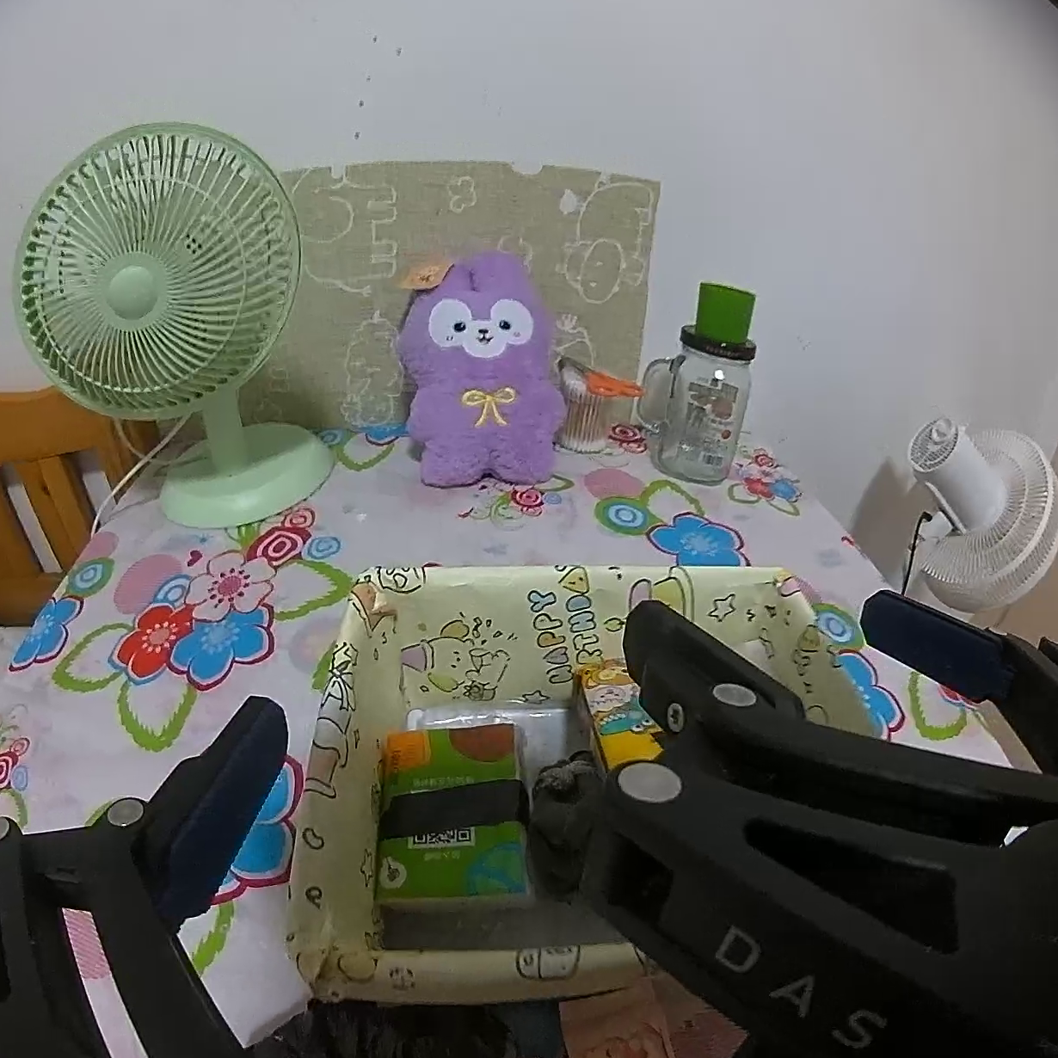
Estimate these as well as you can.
<question>Measure the width of the purple plush from the image.</question>
<answer>Approx. 12.1cm.</answer>
<question>depth from camera for the purple plush</question>
<answer>Approx. 42.9cm.</answer>
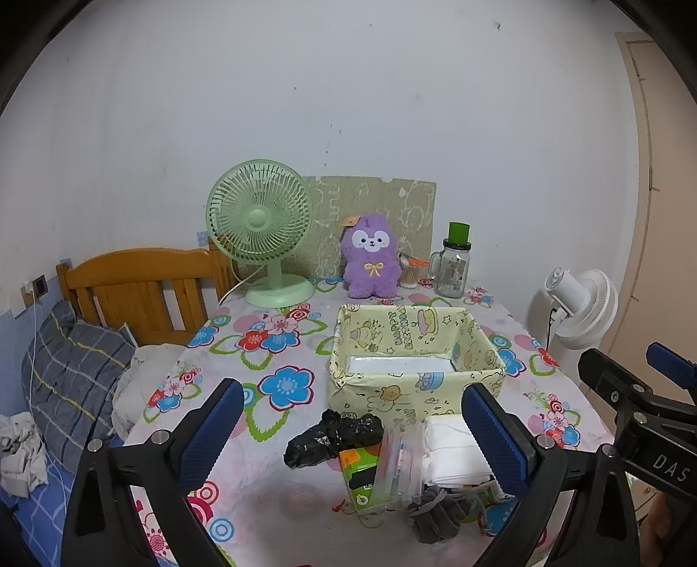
<question>depth from camera for the green lid</question>
<answer>Approx. 59.5cm.</answer>
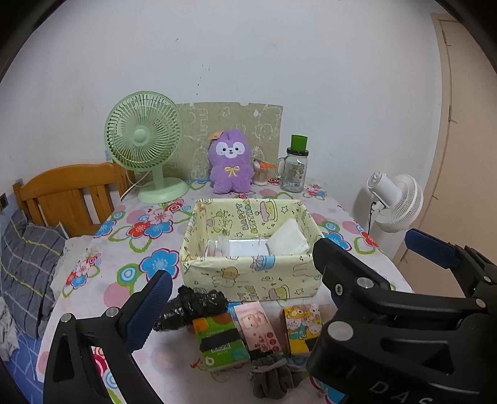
<question>depth from camera for the purple plush</question>
<answer>Approx. 57.2cm.</answer>
